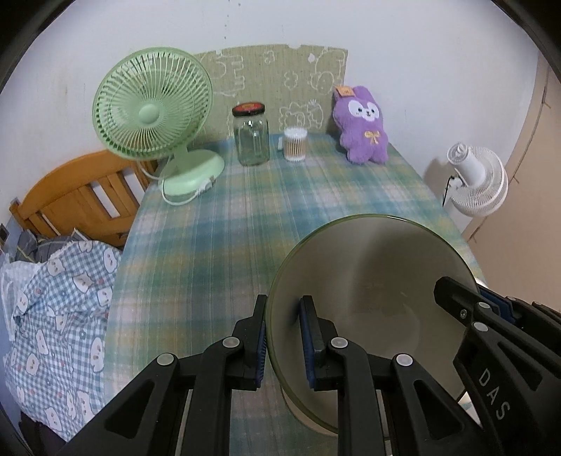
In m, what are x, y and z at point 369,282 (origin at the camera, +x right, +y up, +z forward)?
(0.061, -0.026, 0.141)

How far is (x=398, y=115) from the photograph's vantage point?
524mm

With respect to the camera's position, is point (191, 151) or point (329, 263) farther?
point (191, 151)

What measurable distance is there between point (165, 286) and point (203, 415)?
12.17 inches

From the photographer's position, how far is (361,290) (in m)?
0.142

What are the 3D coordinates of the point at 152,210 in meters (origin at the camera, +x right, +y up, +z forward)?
(-0.284, 0.075, 0.404)

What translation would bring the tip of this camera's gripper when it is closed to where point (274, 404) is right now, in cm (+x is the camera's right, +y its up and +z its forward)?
(-1.0, -15.8, 7.8)

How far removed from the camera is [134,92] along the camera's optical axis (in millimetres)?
204

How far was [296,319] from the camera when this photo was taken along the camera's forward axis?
4.56 inches

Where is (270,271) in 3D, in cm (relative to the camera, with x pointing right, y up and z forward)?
(-1.9, -3.9, 31.9)

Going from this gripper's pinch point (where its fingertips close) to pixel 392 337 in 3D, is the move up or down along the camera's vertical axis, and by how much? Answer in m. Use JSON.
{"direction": "down", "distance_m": 0.033}

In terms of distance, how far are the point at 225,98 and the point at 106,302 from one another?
0.685 m

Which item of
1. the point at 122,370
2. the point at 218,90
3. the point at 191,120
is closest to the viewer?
the point at 122,370

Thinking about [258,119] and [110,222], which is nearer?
[258,119]

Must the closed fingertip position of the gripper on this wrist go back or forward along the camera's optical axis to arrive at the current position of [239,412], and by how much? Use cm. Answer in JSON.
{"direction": "forward", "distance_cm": 7.0}

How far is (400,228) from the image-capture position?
0.123 metres

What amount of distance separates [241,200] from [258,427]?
38.2 cm

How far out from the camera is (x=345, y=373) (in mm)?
61

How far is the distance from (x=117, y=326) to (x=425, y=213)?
62.7cm

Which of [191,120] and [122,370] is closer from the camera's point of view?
[122,370]

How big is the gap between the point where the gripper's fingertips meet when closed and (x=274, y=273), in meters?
0.188

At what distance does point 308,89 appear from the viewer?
45.7 cm

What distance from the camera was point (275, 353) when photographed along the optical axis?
0.277 ft

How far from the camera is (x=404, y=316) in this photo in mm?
133

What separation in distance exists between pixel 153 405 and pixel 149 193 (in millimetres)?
520

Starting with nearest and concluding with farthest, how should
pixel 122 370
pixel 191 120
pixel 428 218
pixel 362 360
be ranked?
pixel 362 360 < pixel 122 370 < pixel 191 120 < pixel 428 218

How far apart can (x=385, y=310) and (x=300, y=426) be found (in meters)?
0.185
